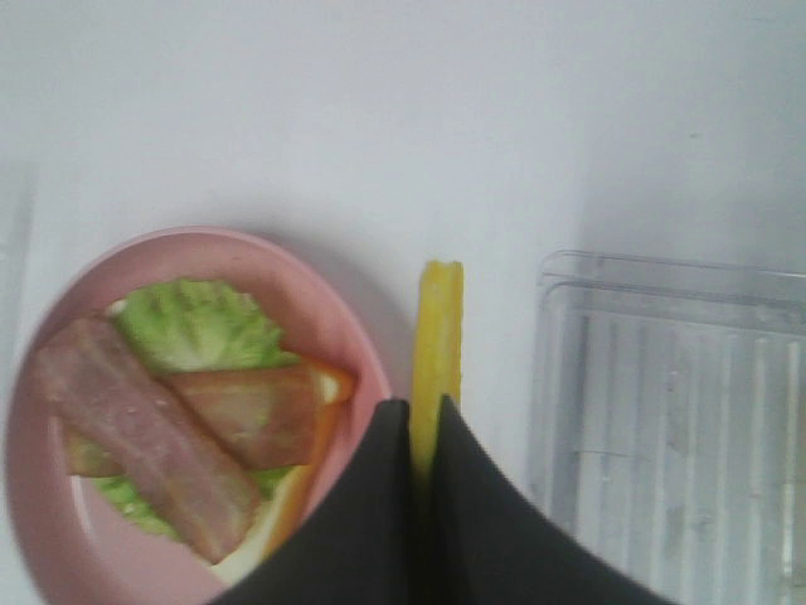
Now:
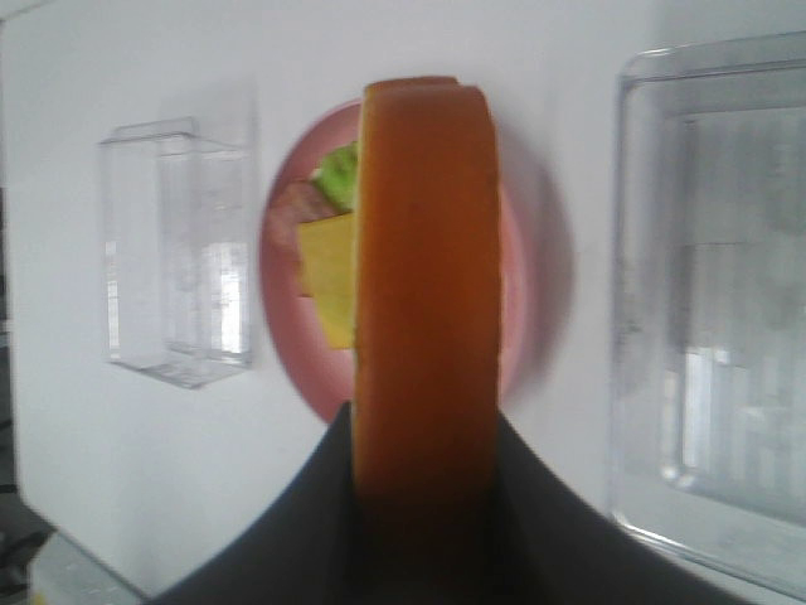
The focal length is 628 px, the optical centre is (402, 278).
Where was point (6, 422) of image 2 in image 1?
out of view
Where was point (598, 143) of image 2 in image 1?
[482, 323]
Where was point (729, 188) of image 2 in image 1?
[620, 395]
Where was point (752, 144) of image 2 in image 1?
[643, 352]
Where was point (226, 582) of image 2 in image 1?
on the gripper
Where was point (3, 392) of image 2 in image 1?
out of view
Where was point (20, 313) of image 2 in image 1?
out of view
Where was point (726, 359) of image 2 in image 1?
hidden
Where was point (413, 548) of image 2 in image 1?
moved
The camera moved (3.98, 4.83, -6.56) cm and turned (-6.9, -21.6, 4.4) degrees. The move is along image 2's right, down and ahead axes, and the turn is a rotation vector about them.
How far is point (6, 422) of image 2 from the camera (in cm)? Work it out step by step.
Match in image 1: out of view, so can't triangulate
Depth ~ 281.4 cm
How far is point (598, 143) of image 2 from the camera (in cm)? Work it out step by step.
Match in image 1: (482, 323)
Lens distortion: small
Without the rotation = (482, 323) rotated by (6.9, 21.6, -4.4) degrees = (749, 230)
Shift in x = 749 - 598 = 151 px
Pixels from centre = 749 - 402 = 347 px
Depth = (focal length * move right - pixels from centre * move ahead) / shift = (628 * 3.98 - 347 * (-6.56)) / 151 = (2499.44 - (-2276.32)) / 151 = 4775.76 / 151 = 31.6 cm
